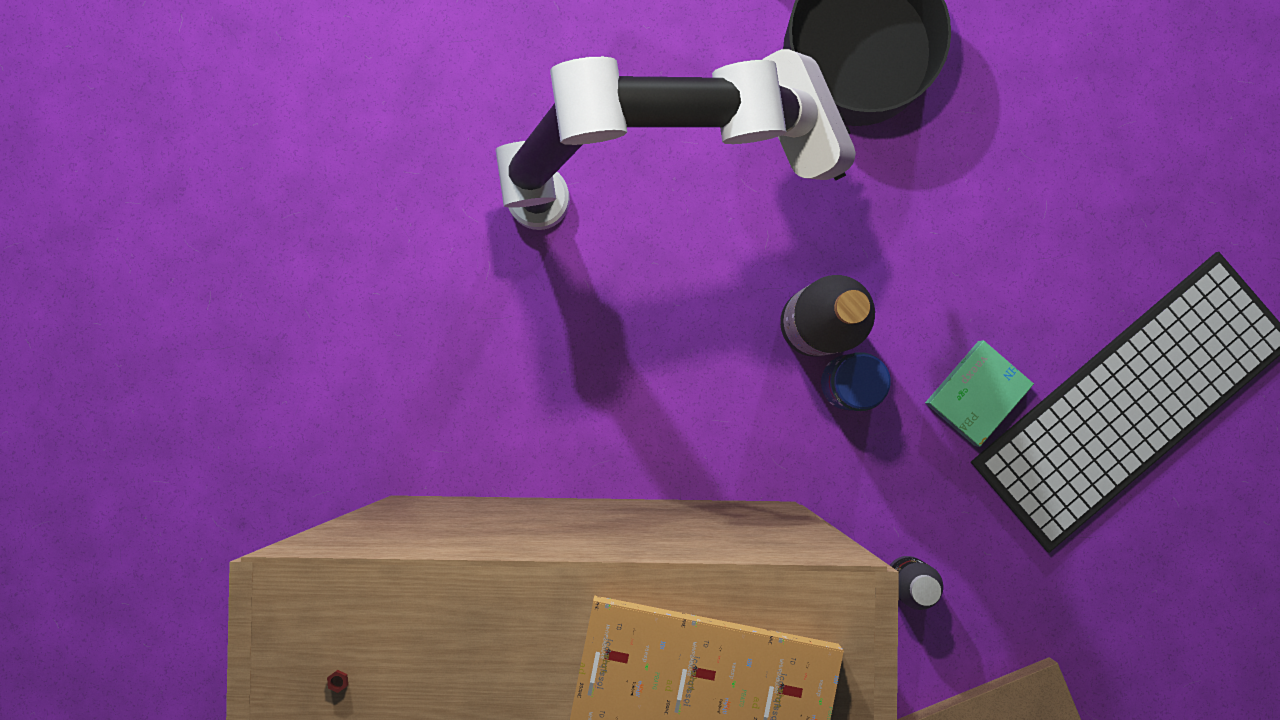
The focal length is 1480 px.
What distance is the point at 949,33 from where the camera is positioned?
61.03 inches

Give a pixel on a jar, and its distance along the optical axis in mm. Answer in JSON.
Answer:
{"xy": [856, 381], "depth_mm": 1525}

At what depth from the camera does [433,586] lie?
3.355 feet

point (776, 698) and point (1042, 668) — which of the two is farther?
point (1042, 668)

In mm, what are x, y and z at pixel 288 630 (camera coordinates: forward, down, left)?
(1022, 187, 243)

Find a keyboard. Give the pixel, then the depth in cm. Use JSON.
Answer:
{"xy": [1132, 402], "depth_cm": 161.9}

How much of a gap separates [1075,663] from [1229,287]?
1.464ft

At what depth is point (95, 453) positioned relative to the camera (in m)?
1.636

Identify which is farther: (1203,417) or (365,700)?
(1203,417)

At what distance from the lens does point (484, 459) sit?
1.636m

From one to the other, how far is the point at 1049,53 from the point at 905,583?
609mm

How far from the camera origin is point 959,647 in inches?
64.20

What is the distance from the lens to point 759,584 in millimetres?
1023

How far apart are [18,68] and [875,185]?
962 mm

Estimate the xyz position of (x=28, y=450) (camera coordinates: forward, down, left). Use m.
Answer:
(1.636, 0.100, 0.676)

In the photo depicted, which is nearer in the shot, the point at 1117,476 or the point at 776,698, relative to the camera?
the point at 776,698

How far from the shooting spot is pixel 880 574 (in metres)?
1.022

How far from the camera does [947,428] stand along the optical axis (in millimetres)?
1636

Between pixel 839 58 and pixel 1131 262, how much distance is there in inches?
15.54
